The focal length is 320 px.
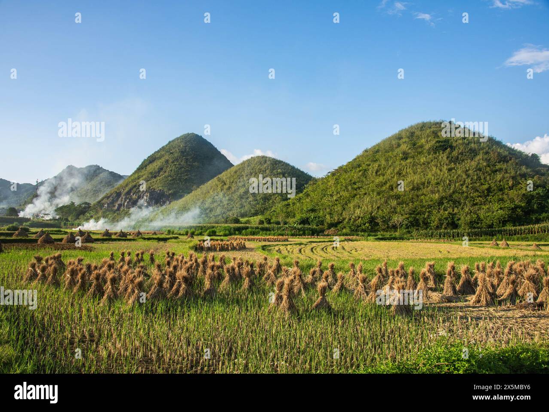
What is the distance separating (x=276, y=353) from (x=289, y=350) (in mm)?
269

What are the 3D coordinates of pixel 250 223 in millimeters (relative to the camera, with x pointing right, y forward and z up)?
(-4229, 55409, -3081)

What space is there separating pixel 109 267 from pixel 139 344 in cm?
708

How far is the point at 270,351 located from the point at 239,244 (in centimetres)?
2024

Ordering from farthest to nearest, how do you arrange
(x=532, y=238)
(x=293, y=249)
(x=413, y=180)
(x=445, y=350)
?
(x=413, y=180) > (x=532, y=238) > (x=293, y=249) > (x=445, y=350)

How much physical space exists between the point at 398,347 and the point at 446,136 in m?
78.8

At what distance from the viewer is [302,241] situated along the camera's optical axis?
106 feet

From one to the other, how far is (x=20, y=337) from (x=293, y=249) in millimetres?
19382

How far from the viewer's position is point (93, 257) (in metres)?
17.9

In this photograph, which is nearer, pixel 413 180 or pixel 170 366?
pixel 170 366

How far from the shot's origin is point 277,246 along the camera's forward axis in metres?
26.9

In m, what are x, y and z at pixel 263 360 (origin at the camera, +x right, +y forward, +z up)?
(-0.20, 6.08, -2.94)

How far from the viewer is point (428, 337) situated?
739 centimetres

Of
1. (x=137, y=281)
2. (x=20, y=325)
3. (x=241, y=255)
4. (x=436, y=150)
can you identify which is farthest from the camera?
(x=436, y=150)

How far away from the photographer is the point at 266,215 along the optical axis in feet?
194

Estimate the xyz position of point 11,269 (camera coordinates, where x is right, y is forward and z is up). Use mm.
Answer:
(-10788, 13019, -2615)

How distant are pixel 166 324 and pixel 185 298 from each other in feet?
7.95

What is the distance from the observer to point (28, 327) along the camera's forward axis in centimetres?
735

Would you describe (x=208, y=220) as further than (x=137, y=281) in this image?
Yes

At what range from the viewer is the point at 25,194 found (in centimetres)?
3469

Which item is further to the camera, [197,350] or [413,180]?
[413,180]

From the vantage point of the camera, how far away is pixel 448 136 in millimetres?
73972

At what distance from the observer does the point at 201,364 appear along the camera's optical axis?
6.05 metres
